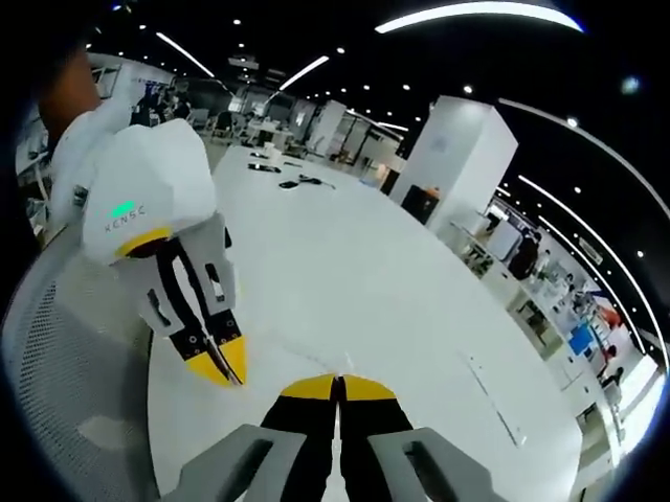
3D dist the spot at pixel (201, 232) to the spot at pixel (379, 134): 6.67 meters
Euclidean distance the spot at pixel (454, 122) to the spot at pixel (154, 257): 3.11 meters
depth reading for the spot at pixel (318, 121): 4.92 meters
distance from the spot at pixel (318, 121) to the spot at pixel (408, 355): 6.14 meters
viewer distance to the spot at pixel (374, 135): 5.43 meters
the spot at pixel (408, 355) distance from viewpoint: 0.37 meters
